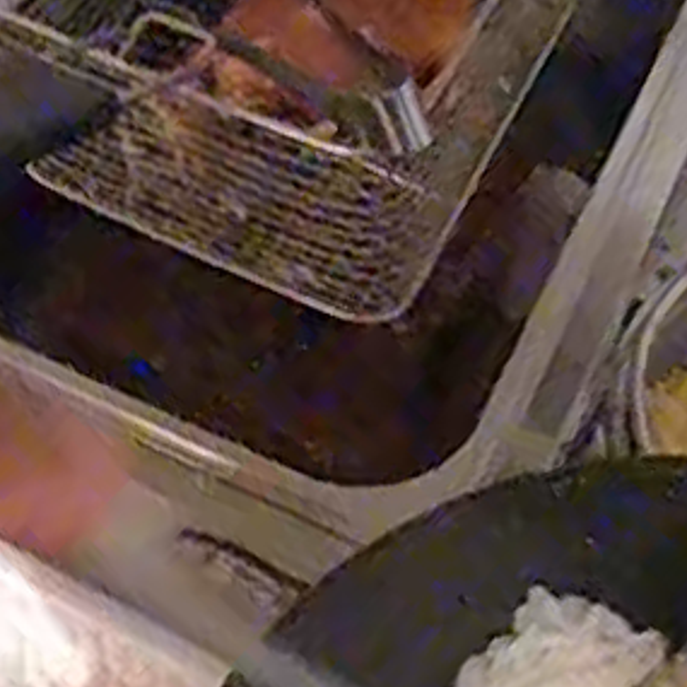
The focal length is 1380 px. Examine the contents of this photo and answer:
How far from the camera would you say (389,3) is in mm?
585

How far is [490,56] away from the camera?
23.27 inches

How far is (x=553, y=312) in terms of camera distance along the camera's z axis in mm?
491

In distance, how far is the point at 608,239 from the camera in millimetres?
499

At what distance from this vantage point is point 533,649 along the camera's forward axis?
0.256m

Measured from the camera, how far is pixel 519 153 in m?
0.674

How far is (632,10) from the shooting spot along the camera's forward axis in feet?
1.989

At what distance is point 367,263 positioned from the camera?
52.6cm

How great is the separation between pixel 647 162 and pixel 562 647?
305 millimetres

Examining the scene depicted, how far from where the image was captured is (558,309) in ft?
1.611

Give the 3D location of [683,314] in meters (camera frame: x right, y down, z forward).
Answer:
(0.150, -0.013, 0.617)

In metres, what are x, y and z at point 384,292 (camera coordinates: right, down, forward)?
(0.015, -0.019, 0.515)

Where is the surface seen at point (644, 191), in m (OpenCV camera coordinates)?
(0.112, -0.057, 0.519)
